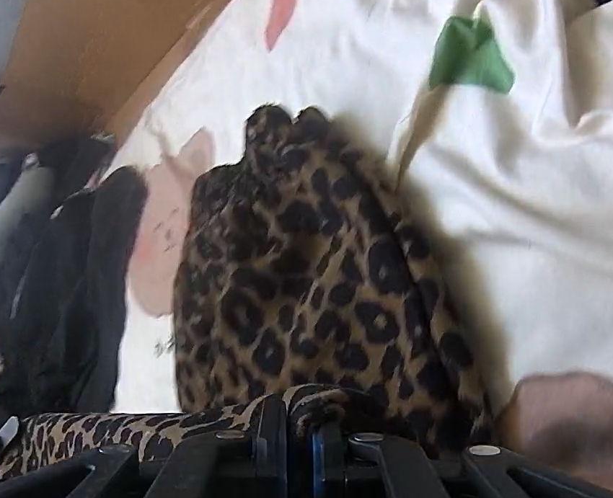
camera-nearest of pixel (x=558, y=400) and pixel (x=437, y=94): Pixel (x=558, y=400).
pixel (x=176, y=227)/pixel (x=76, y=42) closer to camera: Pixel (x=176, y=227).
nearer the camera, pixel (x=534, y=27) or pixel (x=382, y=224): Pixel (x=534, y=27).
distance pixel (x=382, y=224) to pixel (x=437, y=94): 77 millimeters.
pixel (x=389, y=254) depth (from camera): 248 millimeters.
